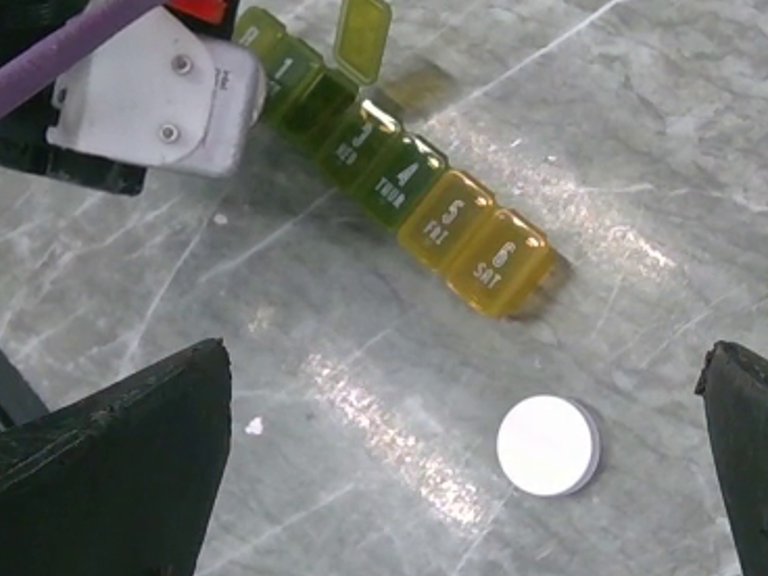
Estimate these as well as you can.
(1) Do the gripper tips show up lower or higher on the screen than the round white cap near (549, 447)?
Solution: Higher
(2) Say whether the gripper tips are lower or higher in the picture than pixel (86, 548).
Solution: Higher
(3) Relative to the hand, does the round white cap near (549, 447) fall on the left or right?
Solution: Right
